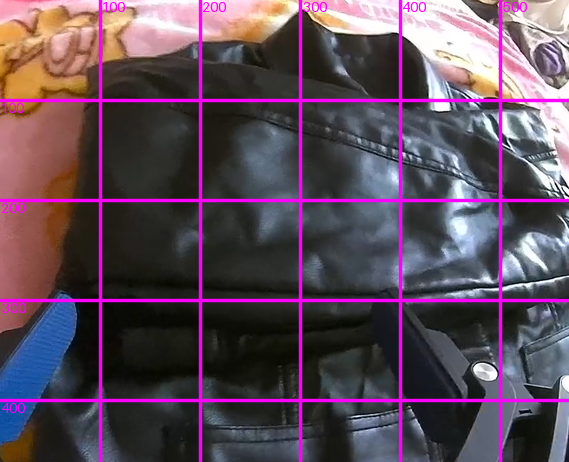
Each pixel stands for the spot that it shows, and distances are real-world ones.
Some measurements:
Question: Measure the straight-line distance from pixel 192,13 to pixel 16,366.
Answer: 36.6cm.

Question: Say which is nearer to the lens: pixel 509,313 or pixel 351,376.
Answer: Pixel 351,376.

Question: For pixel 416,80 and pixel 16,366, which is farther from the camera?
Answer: Pixel 416,80.

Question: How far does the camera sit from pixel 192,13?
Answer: 32.1cm.

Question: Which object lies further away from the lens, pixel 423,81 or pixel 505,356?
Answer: Pixel 423,81.

